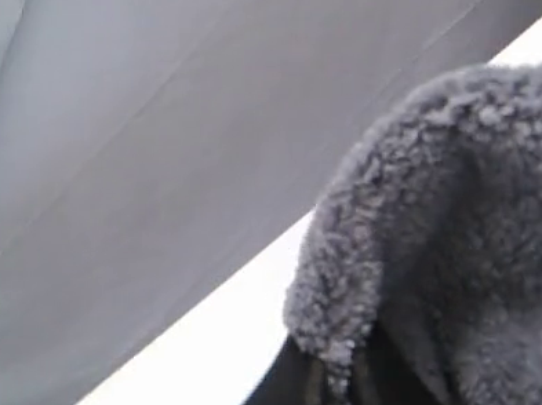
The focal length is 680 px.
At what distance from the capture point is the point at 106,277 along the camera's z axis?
0.927m

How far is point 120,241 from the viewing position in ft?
2.942

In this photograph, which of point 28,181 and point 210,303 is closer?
point 210,303

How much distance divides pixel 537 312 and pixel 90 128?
703 millimetres

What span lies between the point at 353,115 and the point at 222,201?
209 millimetres

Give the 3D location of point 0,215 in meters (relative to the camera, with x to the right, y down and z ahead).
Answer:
(-0.305, 0.015, 0.808)

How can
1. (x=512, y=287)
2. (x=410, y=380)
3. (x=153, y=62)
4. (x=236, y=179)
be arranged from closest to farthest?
1. (x=410, y=380)
2. (x=512, y=287)
3. (x=153, y=62)
4. (x=236, y=179)

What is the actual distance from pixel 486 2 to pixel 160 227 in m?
0.508

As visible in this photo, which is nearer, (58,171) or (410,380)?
(410,380)

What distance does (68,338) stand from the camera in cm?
97.3

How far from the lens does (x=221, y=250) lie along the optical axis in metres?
0.967

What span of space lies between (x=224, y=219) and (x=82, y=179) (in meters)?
0.200

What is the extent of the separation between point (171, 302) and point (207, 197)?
194mm

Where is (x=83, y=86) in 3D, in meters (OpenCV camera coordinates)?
(-0.197, -0.123, 0.747)

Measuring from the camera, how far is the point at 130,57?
2.451 ft

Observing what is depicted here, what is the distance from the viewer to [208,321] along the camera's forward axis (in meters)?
0.378

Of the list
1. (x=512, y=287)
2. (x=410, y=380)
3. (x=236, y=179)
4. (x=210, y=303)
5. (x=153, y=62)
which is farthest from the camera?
(x=236, y=179)

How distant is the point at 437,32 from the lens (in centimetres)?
85.3

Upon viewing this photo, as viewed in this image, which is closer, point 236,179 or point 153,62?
point 153,62

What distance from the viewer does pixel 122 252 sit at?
0.909m

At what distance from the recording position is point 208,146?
85.1 centimetres

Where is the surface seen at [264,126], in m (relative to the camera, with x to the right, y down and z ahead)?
(-0.008, -0.096, 0.860)

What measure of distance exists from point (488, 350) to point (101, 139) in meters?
0.708
